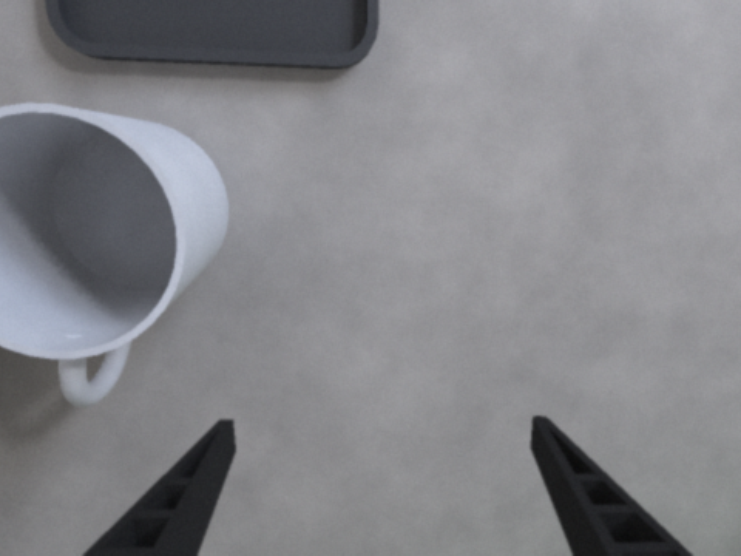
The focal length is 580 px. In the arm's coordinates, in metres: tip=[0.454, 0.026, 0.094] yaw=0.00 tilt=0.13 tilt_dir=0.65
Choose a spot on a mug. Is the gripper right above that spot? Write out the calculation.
Mug: at (67, 232)
Going straight down, the gripper lands at: (348, 284)
Offset right in the image ≈ -0.147 m
Offset up in the image ≈ 0.035 m
Image right, in the arm's axes = (cos(yaw), sin(yaw)) = (cos(0.00), sin(0.00)) = (1.000, 0.000)
Image up, in the arm's axes = (-sin(yaw), cos(yaw)) = (0.000, 1.000)
Move = offset right × image right + offset up × image up = -0.147 × (1.000, 0.000) + 0.035 × (0.000, 1.000) = (-0.147, 0.035) m
New position = tip + move = (0.454, 0.026) + (-0.147, 0.035) = (0.307, 0.061) m
Distance to move = √((-0.147)² + 0.035²) = 0.151 m
Lined up (within 0.02 m)? 0.151 ≥ 0.02, so no
